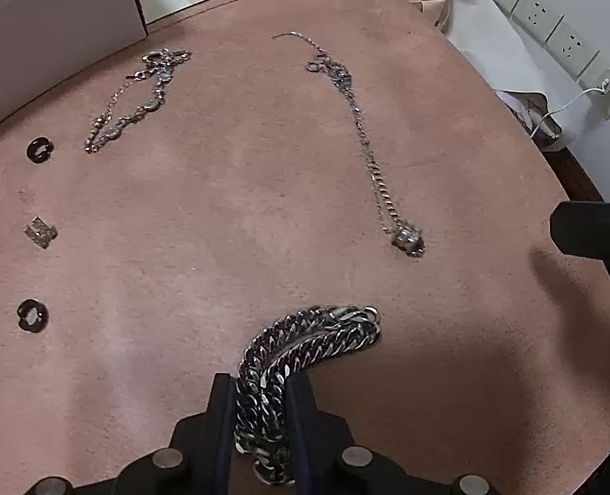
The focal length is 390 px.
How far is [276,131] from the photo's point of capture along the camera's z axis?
0.163 meters

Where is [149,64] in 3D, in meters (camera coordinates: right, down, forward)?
(-0.077, -0.099, 0.173)

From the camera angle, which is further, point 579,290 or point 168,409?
point 579,290

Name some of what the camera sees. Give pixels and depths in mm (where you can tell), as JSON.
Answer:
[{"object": "pink soft mat", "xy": [193, 210], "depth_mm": 147}, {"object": "round charm", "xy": [408, 237], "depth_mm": 151}, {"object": "thin sparkly silver bracelet", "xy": [128, 102]}, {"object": "small dark ring", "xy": [40, 150]}, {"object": "little silver band ring", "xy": [40, 233]}]

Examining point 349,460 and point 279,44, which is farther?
point 279,44

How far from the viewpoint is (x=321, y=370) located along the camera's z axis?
13.1 centimetres

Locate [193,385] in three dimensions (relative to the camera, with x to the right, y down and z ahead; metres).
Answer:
(-0.039, 0.048, 0.125)

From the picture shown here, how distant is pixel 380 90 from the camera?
17.7cm

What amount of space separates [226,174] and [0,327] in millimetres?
119

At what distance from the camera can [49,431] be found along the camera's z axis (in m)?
0.111

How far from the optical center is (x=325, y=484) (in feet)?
0.224

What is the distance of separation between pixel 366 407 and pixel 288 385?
0.039 m

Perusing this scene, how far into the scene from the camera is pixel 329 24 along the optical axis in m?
0.193

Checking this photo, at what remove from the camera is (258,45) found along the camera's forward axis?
182 millimetres

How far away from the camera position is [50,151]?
0.152m

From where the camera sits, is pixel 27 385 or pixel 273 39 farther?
pixel 273 39

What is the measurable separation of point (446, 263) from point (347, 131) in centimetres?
7.1

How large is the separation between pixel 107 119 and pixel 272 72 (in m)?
0.083
